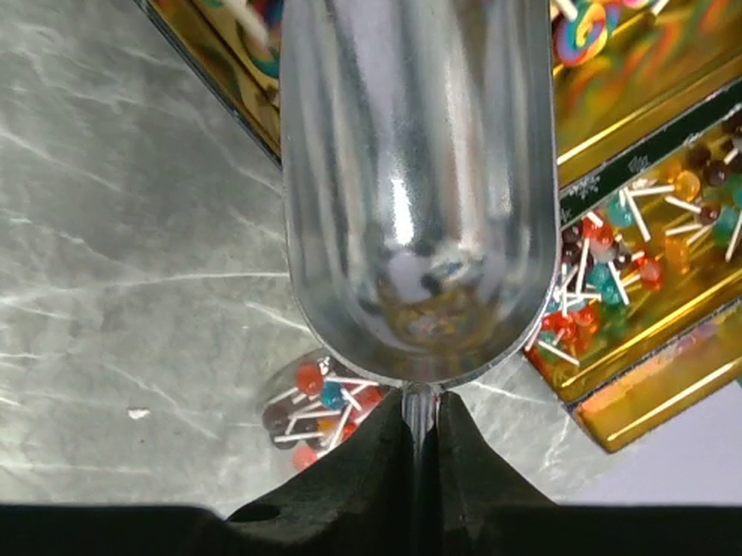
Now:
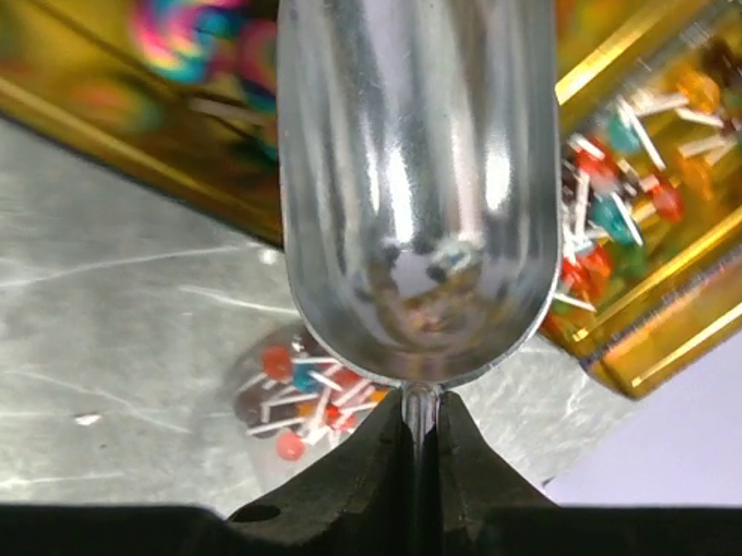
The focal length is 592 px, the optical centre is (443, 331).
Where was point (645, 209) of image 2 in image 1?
[631, 276]
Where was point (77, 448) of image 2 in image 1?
[120, 440]
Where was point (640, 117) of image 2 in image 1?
[635, 197]
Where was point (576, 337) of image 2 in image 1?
[563, 383]
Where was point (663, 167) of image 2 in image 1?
[649, 241]
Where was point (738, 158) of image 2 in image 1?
[710, 241]
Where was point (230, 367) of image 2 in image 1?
[266, 380]
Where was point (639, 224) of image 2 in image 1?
[625, 288]
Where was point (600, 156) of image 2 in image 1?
[599, 224]
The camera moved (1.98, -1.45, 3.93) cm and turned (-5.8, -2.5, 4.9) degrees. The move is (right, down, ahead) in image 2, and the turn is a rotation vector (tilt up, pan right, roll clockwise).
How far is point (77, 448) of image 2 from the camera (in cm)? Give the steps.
Same point in image 1: (120, 440)
Lens distortion: small
With the camera's turn undone = (120, 440) rotated by (5.8, 2.5, -4.9) degrees = (165, 402)
Disparity in x = 165 − 77 = 88 px
Pixels from centre = 165 − 443 = -278 px
Depth = (focal length × move right − pixels from centre × move ahead) / disparity = (592 × 1.98 − (-278) × 3.93) / 88 = (1172.16 − (-1092.54)) / 88 = 2264.7 / 88 = 25.7 cm
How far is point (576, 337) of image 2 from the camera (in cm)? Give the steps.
Same point in image 1: (563, 383)
Lens distortion: small
With the camera's turn undone = (563, 383) rotated by (5.8, 2.5, -4.9) degrees = (591, 312)
Disparity in y = 312 − 337 = -25 px
Pixels from centre = 312 − 331 = -19 px
Depth = (focal length × move down − pixels from centre × move ahead) / disparity = (592 × (-1.45) − (-19) × 3.93) / (-25) = (-858.4 − (-74.67)) / (-25) = -783.73 / (-25) = 31.3 cm
